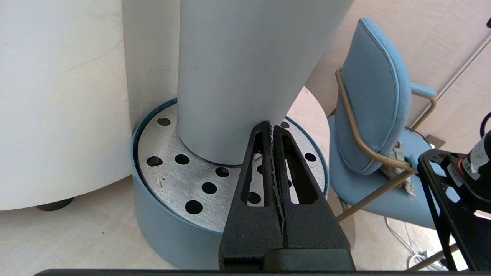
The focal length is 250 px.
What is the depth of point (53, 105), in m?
0.123
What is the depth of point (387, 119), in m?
0.564
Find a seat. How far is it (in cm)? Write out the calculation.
Pixel: (367, 121)
Edges: (380, 215), (382, 33)
Apparent size = sqrt((382 - 380)^2 + (215 - 33)^2) = 182 px
True size ≈ 50.8 cm
Depth = focal length * true size / apparent size = 250 * 50.8 / 182 = 69.8 cm
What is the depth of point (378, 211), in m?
0.742
